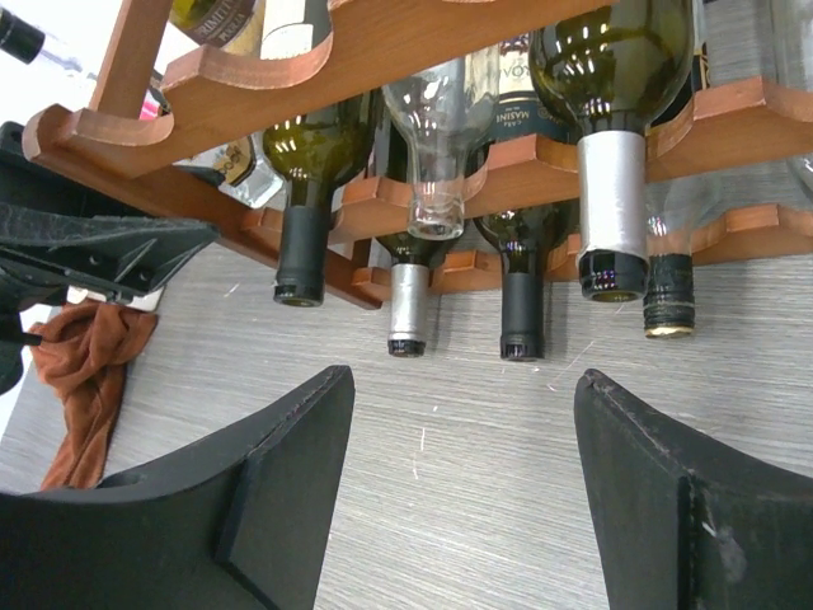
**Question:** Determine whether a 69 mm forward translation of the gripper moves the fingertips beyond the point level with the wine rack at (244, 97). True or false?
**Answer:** false

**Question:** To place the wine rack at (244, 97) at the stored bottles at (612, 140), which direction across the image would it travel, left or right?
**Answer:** right

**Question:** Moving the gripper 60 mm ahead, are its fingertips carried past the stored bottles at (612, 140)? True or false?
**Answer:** false

